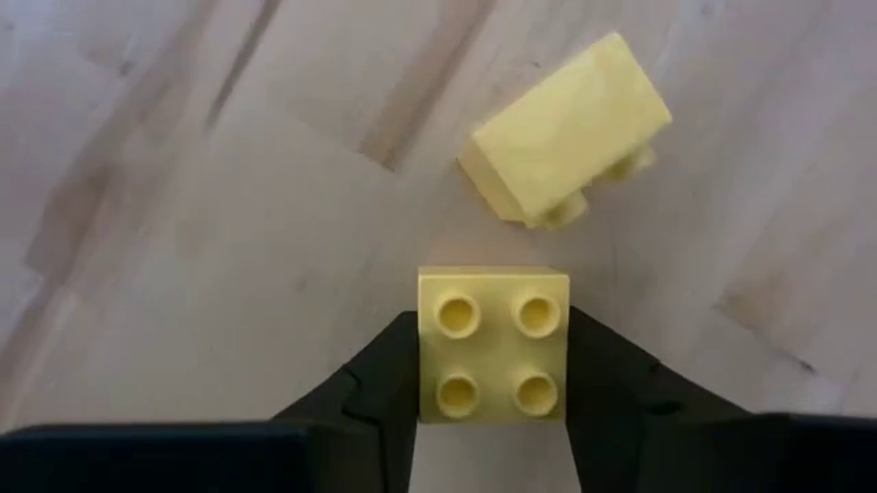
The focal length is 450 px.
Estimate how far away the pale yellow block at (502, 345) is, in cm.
8.9
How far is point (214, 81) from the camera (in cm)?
10.0
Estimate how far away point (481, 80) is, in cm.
10.2
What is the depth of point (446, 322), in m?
0.09
